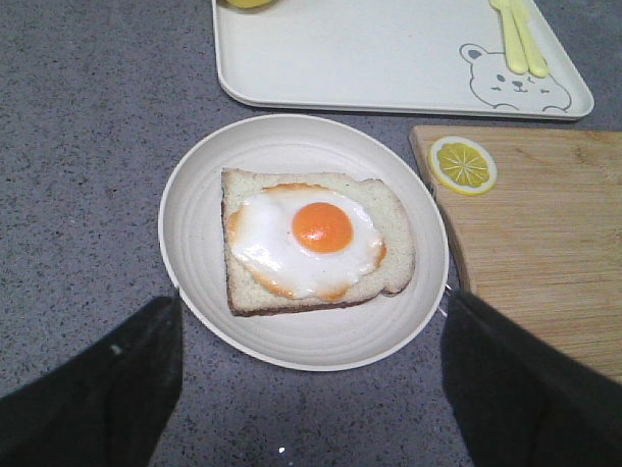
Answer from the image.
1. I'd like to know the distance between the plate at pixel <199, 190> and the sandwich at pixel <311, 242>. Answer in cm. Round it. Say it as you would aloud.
nine centimetres
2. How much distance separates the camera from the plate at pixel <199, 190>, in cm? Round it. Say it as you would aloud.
thirty-five centimetres
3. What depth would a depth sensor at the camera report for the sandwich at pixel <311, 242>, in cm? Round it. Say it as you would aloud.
thirty-three centimetres
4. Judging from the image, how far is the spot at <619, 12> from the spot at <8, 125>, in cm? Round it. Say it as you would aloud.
seventy-one centimetres
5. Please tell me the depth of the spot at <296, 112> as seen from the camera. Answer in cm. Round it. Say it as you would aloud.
forty-three centimetres
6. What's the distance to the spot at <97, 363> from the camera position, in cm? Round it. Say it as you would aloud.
eight centimetres
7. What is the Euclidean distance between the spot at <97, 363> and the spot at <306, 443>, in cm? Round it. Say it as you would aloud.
twenty-three centimetres
